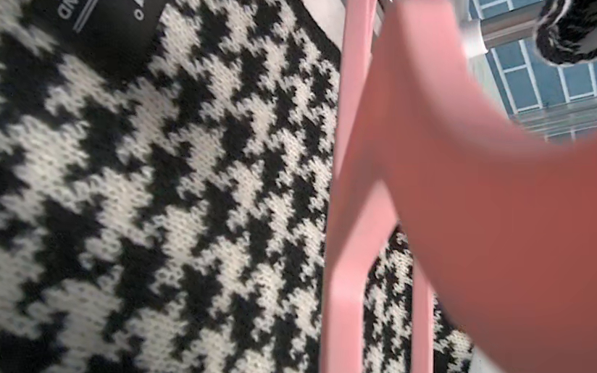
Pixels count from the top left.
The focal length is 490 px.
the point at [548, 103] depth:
72.8 centimetres
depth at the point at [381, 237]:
9.1 centimetres
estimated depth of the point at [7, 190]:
12.0 centimetres
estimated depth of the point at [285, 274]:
20.1 centimetres
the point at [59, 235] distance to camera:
12.9 centimetres
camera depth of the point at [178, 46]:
16.5 centimetres
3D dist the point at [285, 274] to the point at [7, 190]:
10.7 centimetres
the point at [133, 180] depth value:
14.8 centimetres
